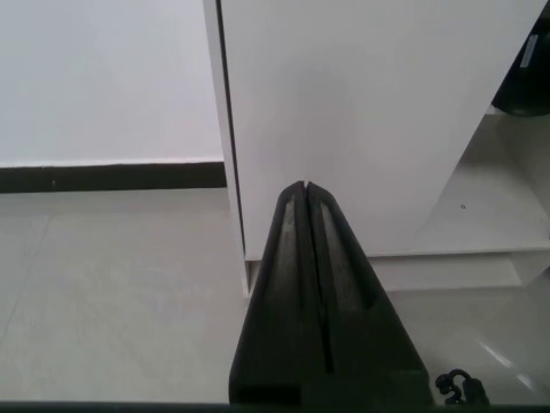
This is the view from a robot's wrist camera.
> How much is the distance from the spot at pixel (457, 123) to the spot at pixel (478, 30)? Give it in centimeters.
Best guess: 7.9cm.
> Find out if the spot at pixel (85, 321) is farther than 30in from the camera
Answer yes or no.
No
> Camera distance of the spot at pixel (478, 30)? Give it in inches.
The spot at pixel (478, 30) sits about 9.5in away.
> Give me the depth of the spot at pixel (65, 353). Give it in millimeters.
It's about 500mm away.
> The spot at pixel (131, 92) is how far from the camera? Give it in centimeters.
Close to 51.7cm.
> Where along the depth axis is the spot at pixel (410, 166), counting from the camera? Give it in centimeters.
It's about 33.8cm away.
